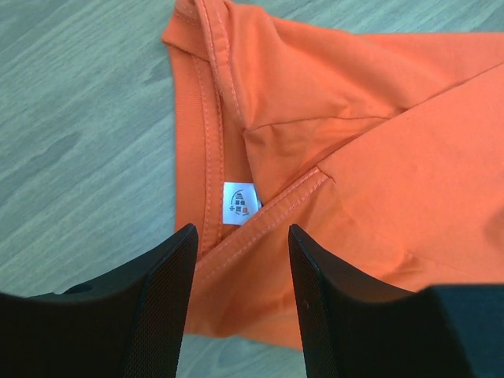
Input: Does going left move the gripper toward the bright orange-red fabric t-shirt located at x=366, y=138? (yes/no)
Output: No.
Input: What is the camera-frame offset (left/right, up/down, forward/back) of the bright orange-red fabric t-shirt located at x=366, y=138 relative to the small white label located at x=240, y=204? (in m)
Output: Right: 0.073 m, up: 0.038 m, back: 0.009 m.
